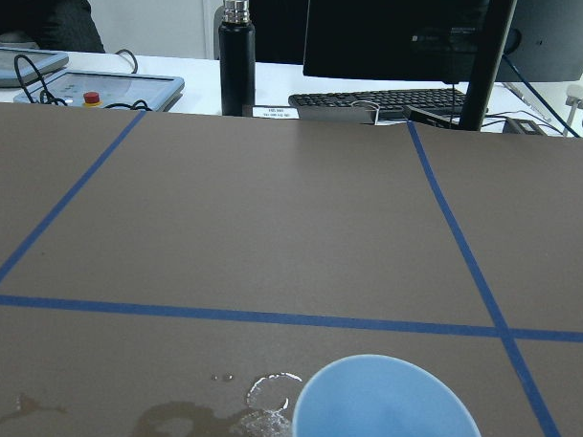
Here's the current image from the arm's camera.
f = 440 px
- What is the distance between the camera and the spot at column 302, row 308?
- 34 centimeters.
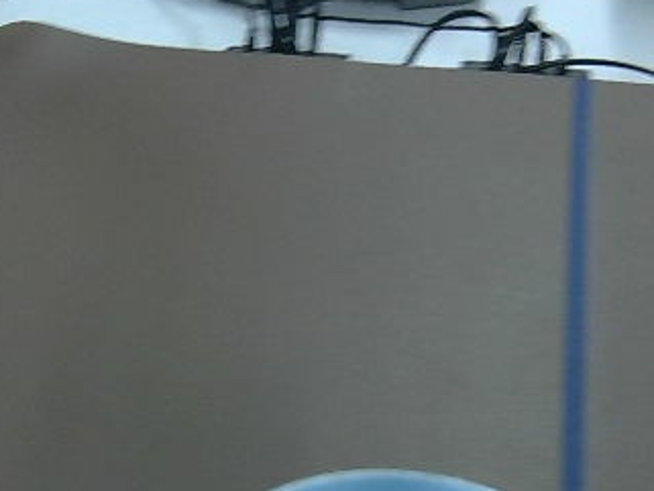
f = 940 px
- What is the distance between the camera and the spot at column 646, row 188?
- 52 centimeters.
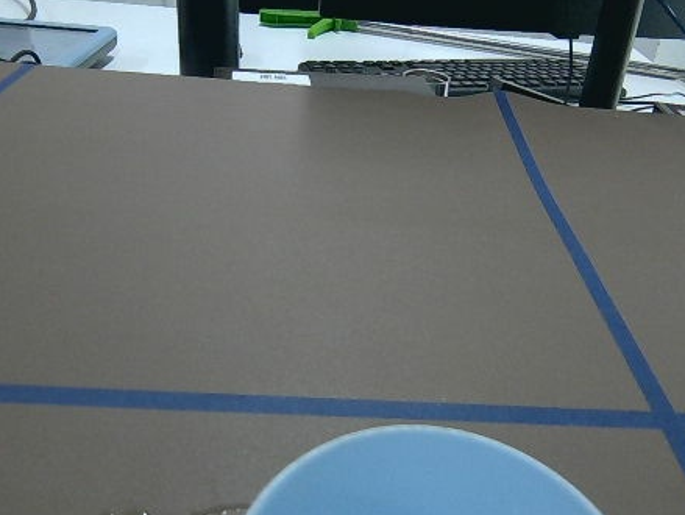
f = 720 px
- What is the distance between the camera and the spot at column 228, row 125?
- 53 centimeters.
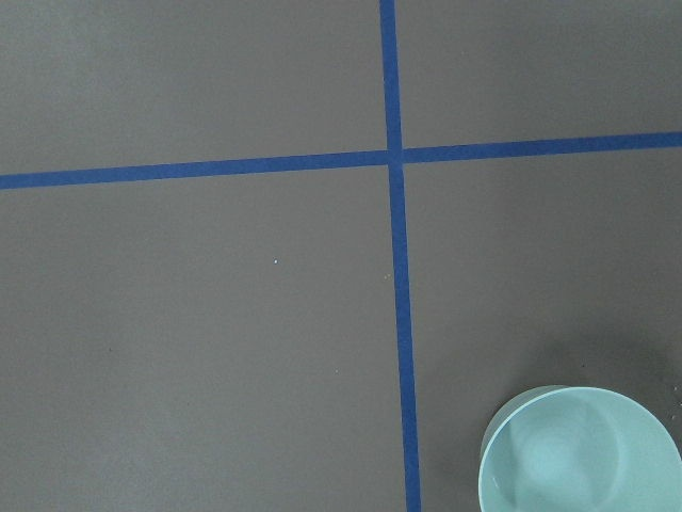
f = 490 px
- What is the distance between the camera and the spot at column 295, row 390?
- 34 centimeters.
